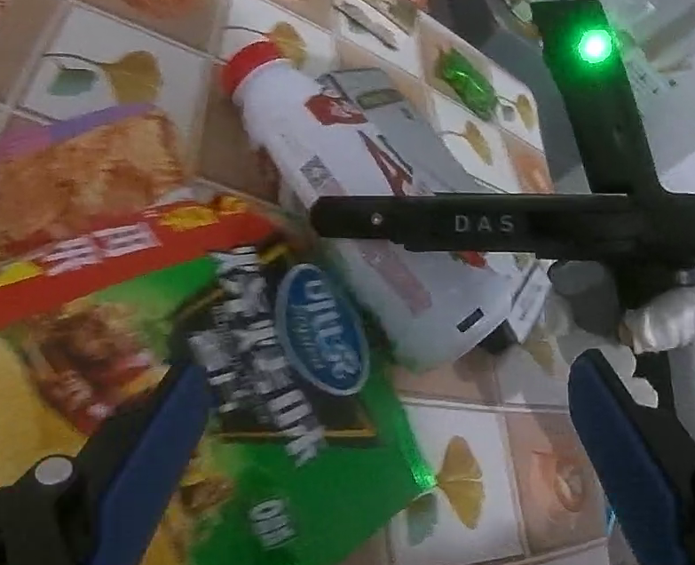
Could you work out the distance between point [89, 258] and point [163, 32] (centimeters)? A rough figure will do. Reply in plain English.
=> The straight-line distance between point [89, 258] and point [163, 32] is 19cm.
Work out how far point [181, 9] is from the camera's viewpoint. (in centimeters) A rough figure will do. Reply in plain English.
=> Seen from the camera, point [181, 9] lies at a depth of 31cm.
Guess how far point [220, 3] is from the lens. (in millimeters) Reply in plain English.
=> Relative to the camera, point [220, 3] sits at a depth of 340mm.
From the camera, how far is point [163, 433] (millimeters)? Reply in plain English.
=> The distance between the lens and point [163, 433] is 92mm.
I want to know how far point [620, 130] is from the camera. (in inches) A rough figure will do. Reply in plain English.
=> In this image, the depth of point [620, 130] is roughly 7in.
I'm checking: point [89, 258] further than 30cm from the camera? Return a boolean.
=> false
